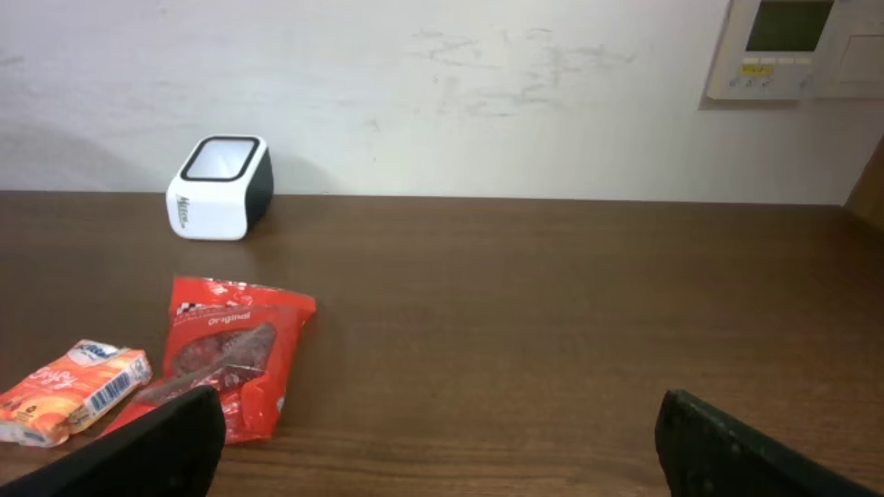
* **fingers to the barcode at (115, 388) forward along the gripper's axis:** 6.0 inches
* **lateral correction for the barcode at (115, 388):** left
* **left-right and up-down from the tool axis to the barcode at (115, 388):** left: 8.4 inches, down: 5.3 inches
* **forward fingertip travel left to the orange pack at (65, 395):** 5.4 inches
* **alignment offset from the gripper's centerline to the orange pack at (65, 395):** left: 9.1 inches, down: 5.0 inches
